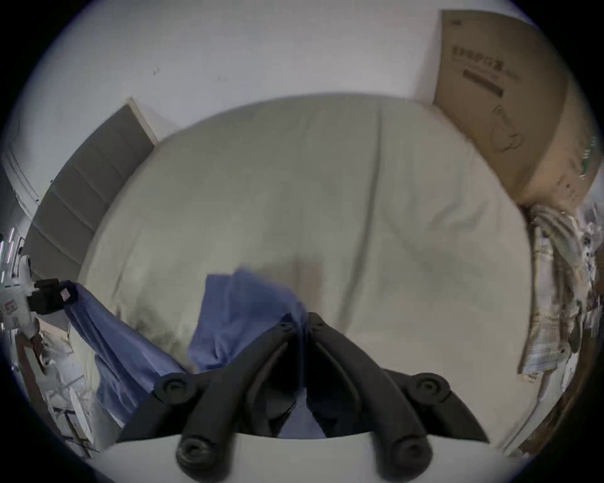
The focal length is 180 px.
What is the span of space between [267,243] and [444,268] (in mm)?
250

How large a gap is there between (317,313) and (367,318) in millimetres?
57

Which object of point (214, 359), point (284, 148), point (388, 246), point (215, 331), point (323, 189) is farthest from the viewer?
point (284, 148)

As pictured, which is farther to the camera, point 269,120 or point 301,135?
point 269,120

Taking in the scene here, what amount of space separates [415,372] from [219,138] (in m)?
0.703

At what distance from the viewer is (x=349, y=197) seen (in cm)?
26.6

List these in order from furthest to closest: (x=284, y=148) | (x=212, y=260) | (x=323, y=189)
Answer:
(x=284, y=148), (x=323, y=189), (x=212, y=260)

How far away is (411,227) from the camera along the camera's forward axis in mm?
225

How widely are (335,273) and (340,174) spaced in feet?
0.578

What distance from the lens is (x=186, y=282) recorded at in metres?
0.237

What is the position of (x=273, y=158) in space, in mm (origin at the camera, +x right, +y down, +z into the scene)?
(-59, -177, 348)

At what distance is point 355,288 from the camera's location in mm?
200

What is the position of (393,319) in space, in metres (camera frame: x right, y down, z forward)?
(0.105, 0.089, 0.175)

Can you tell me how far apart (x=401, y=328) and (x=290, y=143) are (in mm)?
404

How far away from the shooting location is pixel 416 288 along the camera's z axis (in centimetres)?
18.6

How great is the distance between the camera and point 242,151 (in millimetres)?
391

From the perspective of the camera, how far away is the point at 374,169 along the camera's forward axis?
0.288 m

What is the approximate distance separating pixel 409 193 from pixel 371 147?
0.140 m

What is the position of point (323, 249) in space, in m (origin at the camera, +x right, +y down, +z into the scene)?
(0.028, 0.010, 0.231)

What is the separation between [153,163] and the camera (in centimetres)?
54.2

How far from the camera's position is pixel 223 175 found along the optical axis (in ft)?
1.150

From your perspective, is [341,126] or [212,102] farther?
[212,102]
